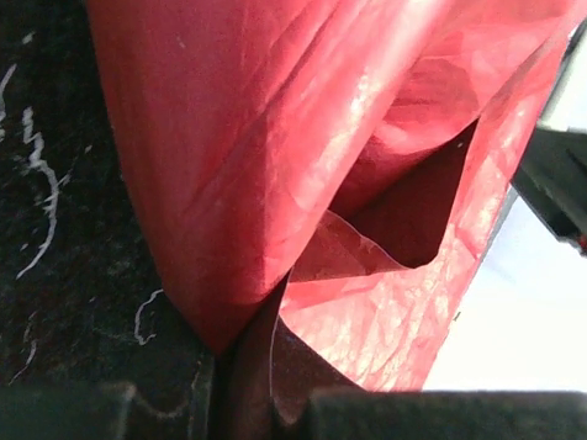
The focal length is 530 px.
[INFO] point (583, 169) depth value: 32.1 centimetres.
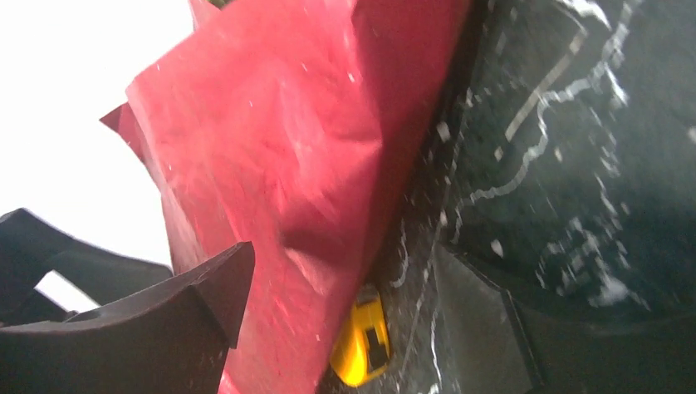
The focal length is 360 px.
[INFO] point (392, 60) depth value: 11.2 centimetres.
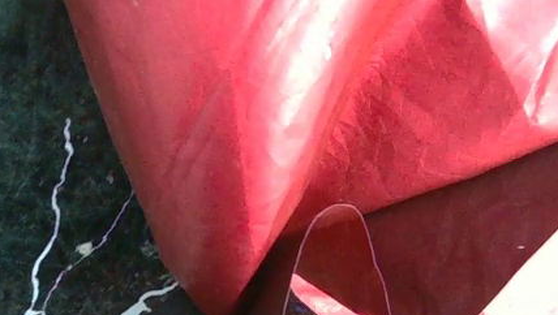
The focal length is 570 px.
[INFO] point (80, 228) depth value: 12.0 centimetres.
